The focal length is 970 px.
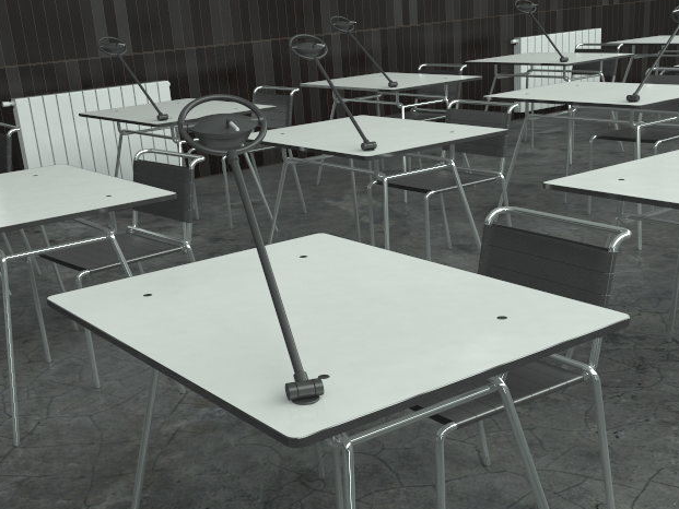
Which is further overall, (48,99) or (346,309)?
(48,99)

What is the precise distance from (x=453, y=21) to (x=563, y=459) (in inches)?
235

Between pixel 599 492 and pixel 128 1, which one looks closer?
pixel 599 492

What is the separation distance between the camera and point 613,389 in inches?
116

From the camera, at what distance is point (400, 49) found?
25.3ft

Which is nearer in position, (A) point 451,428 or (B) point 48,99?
(A) point 451,428

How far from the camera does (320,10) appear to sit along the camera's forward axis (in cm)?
720

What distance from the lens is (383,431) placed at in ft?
5.09

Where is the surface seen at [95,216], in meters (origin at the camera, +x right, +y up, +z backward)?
(-1.46, 0.23, -5.79)

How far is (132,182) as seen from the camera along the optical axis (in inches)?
123

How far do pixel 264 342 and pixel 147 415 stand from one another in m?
0.55

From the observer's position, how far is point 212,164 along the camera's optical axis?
6.87 m

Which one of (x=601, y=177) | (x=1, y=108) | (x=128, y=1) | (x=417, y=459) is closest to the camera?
(x=417, y=459)

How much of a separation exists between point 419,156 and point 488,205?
1627 mm

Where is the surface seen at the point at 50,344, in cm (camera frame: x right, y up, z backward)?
(-109, -34, -362)

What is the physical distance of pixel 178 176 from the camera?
3.32 meters

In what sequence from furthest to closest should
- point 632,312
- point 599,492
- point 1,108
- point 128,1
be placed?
point 128,1 > point 1,108 > point 632,312 > point 599,492

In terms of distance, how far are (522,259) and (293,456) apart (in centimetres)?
88

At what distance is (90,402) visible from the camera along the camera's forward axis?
10.1ft

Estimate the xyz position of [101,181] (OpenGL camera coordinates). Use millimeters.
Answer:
(-786, 239, -3191)

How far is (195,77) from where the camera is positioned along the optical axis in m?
6.66

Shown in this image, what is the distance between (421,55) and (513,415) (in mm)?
6450

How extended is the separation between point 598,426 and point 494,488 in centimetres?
43
